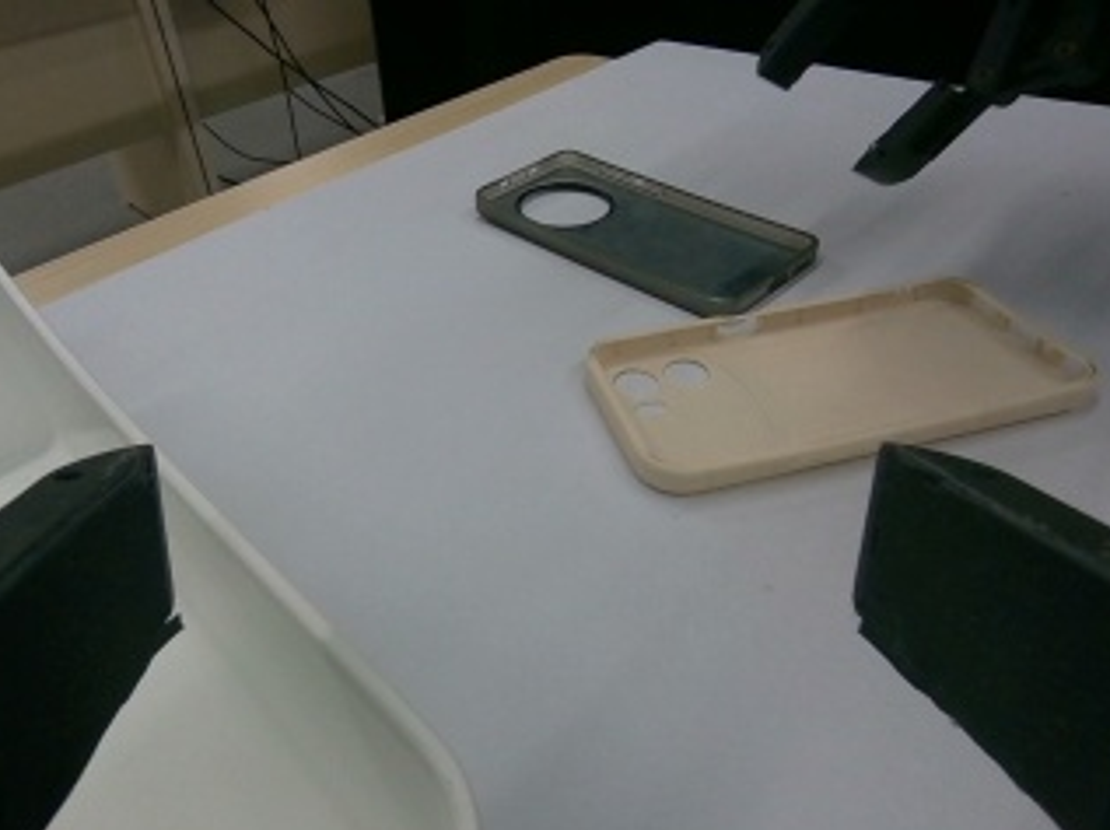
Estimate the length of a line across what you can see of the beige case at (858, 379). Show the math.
Actual size ≈ 17.5 cm
Endpoints: (607, 425), (1055, 343)
Apparent size = √((1055 − 607)² + (425 − 343)²) = 455 px
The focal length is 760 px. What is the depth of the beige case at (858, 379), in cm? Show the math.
Distance from the camera = focal length × actual size / apparent size = 760 × 17.5 / 455 = 29.2 cm
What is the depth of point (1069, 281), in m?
0.329
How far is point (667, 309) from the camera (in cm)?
34.2
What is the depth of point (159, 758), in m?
0.201
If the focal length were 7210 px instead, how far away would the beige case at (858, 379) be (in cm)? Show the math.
Distance from the camera = focal length × actual size / apparent size = 7210 × 17.5 / 455 = 277.3 cm
